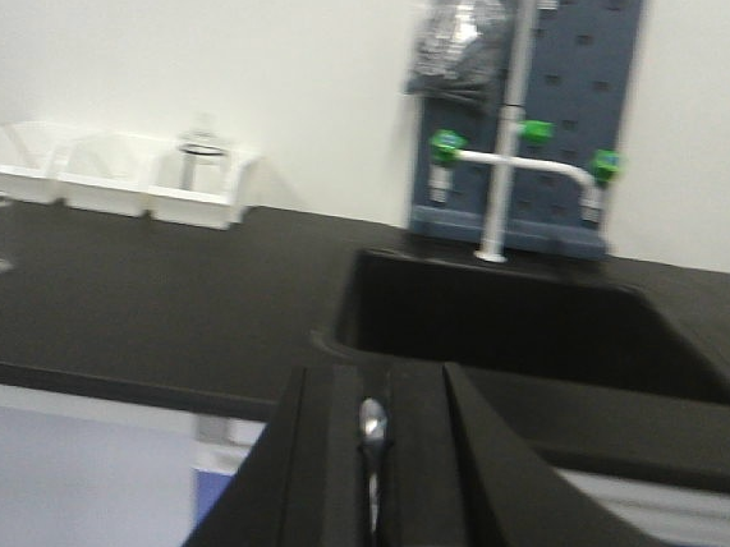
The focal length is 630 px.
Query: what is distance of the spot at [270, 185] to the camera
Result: 134 cm
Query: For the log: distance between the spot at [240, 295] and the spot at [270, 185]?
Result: 51 cm
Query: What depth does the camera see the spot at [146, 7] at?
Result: 124 cm
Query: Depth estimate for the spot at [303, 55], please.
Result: 125 cm
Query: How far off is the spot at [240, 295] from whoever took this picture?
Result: 89 cm
